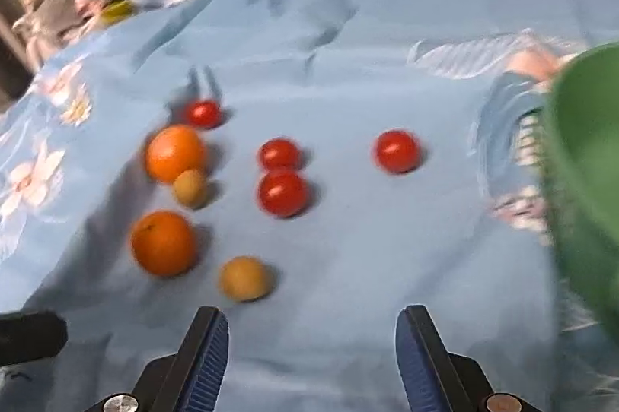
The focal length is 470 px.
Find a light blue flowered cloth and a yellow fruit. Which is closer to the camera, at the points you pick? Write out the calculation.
Light blue flowered cloth: pixel (333, 26), depth ≈ 44.4 cm
Yellow fruit: pixel (244, 280), depth ≈ 24.5 cm
Compare the depths: 24.5 < 44.4
Answer: yellow fruit
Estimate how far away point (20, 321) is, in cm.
13.2
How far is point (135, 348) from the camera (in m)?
0.210
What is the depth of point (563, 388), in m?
0.173
